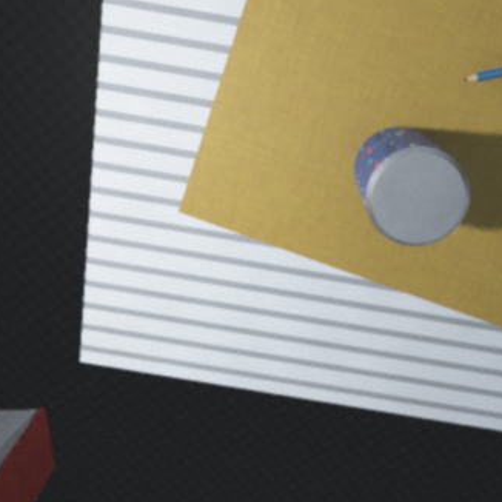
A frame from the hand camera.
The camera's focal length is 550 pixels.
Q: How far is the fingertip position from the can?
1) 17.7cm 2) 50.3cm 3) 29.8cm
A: 3) 29.8cm
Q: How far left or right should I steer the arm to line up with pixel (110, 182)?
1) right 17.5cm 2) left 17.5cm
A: 2) left 17.5cm
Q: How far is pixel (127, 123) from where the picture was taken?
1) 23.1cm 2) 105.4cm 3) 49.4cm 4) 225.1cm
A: 3) 49.4cm
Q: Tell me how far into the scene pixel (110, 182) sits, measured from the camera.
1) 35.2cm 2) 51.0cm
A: 2) 51.0cm
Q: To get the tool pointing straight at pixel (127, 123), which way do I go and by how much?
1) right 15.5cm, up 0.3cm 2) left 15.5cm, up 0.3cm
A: 2) left 15.5cm, up 0.3cm
